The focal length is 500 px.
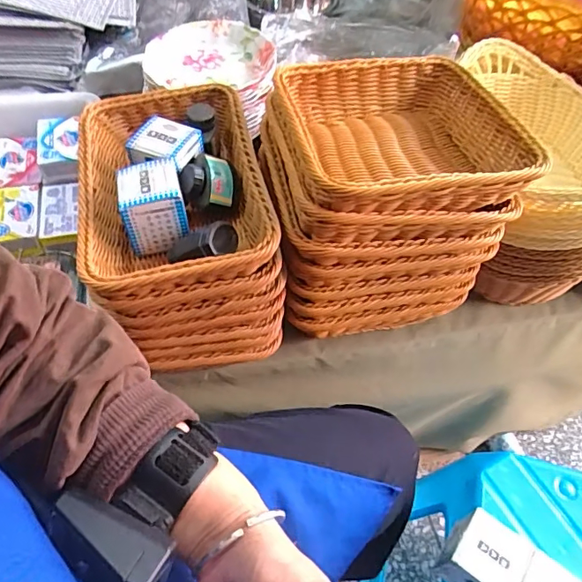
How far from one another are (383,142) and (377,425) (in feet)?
1.06

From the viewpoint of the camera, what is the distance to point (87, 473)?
10.91 inches

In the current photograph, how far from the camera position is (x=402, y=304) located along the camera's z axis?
1.956 ft

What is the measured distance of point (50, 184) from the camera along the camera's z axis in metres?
0.67

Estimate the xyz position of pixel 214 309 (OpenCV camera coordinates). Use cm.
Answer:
(-7.6, 1.8, 49.6)

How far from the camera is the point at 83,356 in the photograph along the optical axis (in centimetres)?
28.8

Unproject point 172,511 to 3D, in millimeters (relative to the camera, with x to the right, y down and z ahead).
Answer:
(-67, 123, 279)

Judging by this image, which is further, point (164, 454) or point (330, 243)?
point (330, 243)

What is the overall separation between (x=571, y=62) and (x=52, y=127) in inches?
29.58

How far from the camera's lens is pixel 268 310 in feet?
1.72

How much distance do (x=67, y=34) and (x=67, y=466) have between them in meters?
0.73

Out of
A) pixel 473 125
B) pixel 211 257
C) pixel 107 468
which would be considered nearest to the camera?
pixel 107 468

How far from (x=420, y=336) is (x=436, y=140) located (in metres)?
0.25

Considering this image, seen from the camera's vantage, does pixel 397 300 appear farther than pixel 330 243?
Yes

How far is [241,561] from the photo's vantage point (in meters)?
0.27

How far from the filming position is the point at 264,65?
0.71 m

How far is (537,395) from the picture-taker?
2.944 ft

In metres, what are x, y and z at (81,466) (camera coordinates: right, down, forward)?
(-0.116, 0.097, 0.276)

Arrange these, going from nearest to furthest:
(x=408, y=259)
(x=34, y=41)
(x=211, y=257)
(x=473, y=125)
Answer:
(x=211, y=257), (x=408, y=259), (x=473, y=125), (x=34, y=41)

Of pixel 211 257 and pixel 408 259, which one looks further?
pixel 408 259

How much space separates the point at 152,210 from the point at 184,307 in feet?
0.32

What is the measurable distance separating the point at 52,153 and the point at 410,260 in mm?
493

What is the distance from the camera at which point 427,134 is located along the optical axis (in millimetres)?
595
